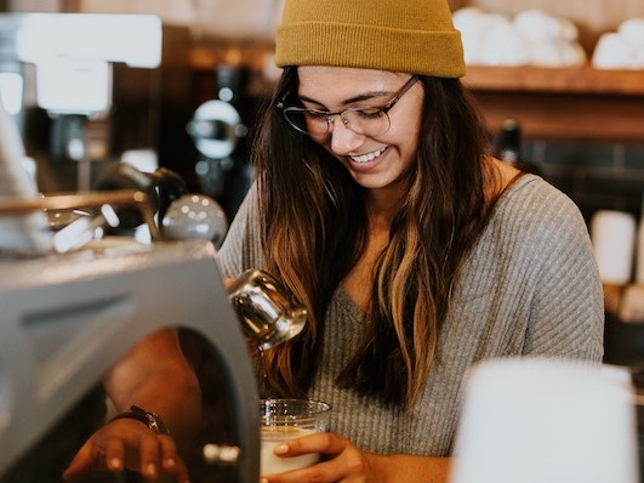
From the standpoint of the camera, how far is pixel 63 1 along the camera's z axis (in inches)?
154

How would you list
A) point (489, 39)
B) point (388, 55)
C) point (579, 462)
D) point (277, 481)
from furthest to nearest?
point (489, 39), point (388, 55), point (277, 481), point (579, 462)

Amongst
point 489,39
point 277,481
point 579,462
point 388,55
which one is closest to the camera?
point 579,462

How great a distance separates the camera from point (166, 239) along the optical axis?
1134 millimetres

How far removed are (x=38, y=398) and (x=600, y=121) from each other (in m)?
2.83

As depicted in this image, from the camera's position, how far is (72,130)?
12.0ft

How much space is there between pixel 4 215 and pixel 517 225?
1.01 meters

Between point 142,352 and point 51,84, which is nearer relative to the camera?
point 142,352

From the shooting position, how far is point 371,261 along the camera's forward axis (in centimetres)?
179

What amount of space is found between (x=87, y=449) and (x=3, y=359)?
450mm

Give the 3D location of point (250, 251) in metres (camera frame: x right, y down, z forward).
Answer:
(-0.11, 0.02, 1.86)

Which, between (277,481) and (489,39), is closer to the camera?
(277,481)

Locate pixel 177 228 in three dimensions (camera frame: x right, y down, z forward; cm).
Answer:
(-13, -1, 114)

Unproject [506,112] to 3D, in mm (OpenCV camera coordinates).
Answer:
(519, -363, 3458)

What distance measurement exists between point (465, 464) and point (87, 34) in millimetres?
3107

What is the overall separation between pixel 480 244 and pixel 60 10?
255cm

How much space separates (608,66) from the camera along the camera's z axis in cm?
319

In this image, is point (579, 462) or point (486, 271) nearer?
point (579, 462)

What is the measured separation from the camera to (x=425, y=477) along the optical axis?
1.50 metres

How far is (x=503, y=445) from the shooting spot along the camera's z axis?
27.5 inches

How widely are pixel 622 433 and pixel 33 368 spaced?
35 cm

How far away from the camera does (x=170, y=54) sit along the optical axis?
374 cm

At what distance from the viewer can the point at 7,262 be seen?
0.80 meters
